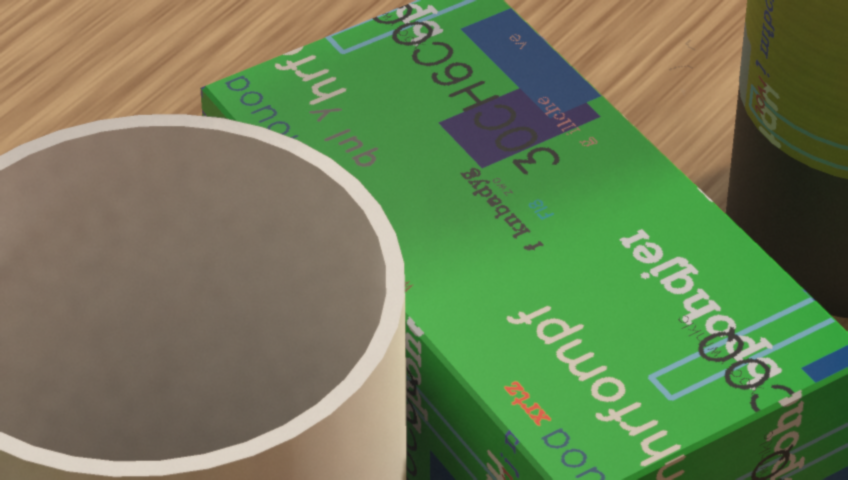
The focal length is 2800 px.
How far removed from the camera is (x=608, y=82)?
65.9 cm

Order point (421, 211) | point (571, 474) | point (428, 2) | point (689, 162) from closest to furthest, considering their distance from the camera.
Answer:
1. point (571, 474)
2. point (421, 211)
3. point (428, 2)
4. point (689, 162)

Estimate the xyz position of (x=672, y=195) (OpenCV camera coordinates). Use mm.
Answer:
(46, -8, 518)

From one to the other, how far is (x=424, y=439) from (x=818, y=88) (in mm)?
117

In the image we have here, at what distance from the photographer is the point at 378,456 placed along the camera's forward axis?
45.8cm

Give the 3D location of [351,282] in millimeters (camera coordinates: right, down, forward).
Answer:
(-13, 7, 487)

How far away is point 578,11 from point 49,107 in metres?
0.130

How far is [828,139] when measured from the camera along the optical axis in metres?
0.571

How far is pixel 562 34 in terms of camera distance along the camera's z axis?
671 mm

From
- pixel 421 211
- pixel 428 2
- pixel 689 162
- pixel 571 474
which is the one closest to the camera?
pixel 571 474

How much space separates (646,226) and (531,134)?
0.106 feet

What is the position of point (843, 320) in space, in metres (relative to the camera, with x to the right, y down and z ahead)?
(0.090, 0.017, 0.603)

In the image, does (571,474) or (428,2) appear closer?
(571,474)

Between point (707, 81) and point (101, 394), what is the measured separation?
195mm

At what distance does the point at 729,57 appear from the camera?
665 mm

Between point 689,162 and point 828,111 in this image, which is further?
point 689,162

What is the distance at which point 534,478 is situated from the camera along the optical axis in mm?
472

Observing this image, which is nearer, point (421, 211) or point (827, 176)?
point (421, 211)

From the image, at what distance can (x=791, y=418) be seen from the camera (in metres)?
0.485

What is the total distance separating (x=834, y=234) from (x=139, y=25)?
0.184m

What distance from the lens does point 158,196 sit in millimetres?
496

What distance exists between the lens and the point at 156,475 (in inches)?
16.80
